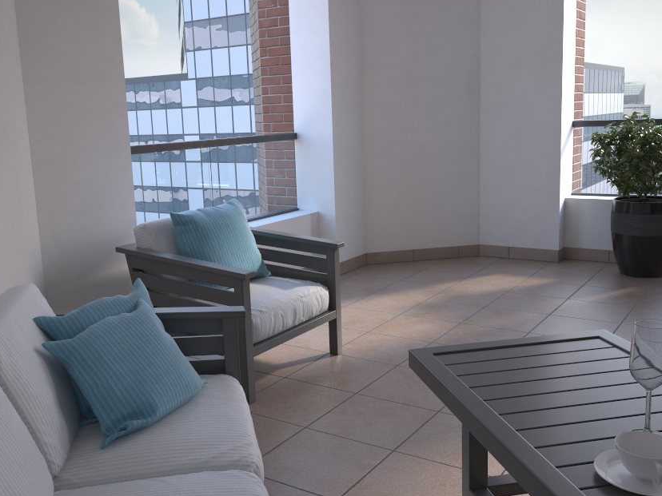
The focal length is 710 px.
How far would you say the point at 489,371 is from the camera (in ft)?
7.04

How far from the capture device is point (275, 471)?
2.53 m

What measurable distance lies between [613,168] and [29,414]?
4367 millimetres

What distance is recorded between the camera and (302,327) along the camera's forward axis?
11.2 ft

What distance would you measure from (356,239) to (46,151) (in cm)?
290

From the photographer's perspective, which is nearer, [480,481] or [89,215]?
[480,481]

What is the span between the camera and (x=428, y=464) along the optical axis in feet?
8.38

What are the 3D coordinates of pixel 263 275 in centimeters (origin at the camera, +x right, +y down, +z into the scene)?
(-35, 14, 368)

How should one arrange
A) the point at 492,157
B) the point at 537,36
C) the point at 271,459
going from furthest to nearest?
the point at 492,157
the point at 537,36
the point at 271,459

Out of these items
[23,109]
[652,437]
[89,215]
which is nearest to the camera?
[652,437]

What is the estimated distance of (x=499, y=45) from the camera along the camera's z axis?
222 inches

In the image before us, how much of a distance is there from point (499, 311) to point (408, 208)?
1.63 metres

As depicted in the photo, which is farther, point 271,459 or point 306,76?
point 306,76

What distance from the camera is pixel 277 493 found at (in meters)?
2.39

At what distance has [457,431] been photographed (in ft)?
9.20

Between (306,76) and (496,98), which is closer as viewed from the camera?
(306,76)

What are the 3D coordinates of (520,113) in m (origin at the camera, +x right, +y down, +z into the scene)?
(1.49, -1.06, 5.64)

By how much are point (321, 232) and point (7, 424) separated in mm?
4052

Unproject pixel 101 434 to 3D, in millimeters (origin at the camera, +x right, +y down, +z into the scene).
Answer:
(-624, 507, 1923)

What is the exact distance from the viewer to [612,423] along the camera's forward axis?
1.78 meters

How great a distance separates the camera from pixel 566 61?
5.47 meters

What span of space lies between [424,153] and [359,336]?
88.8 inches

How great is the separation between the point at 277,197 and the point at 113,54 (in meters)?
2.02
